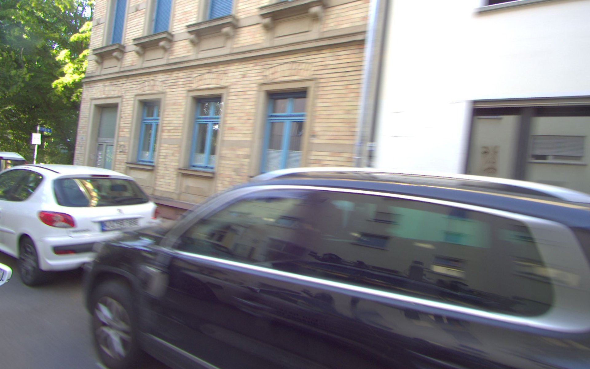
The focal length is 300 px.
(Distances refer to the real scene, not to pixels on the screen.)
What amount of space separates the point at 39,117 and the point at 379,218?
22.6m

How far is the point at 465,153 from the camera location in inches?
179

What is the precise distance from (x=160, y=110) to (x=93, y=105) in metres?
2.37

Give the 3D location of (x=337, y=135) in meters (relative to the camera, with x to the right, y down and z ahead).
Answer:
(0.77, -1.02, 5.59)

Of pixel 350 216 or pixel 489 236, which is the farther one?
pixel 350 216

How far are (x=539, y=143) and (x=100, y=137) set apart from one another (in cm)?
1309

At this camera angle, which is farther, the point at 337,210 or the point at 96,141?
the point at 96,141

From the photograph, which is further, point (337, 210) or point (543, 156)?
point (543, 156)

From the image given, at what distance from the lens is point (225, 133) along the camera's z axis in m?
7.05

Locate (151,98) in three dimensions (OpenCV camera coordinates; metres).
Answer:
(-4.09, -2.56, 8.57)

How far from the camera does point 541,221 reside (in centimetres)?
112

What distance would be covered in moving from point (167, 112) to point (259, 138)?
129 inches

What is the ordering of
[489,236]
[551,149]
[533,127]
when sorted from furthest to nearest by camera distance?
1. [551,149]
2. [533,127]
3. [489,236]

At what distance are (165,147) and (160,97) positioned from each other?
4.57ft

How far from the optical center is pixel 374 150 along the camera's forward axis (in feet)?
17.1

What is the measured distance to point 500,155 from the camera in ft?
27.6

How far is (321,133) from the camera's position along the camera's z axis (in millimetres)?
5744

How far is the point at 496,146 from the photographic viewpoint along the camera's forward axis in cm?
865

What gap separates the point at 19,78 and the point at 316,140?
544 inches

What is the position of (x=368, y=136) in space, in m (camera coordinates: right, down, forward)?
(1.25, -0.95, 5.28)

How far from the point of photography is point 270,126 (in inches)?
266

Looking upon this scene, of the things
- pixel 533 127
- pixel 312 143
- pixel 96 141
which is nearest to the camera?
pixel 533 127

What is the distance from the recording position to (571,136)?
6.70 metres
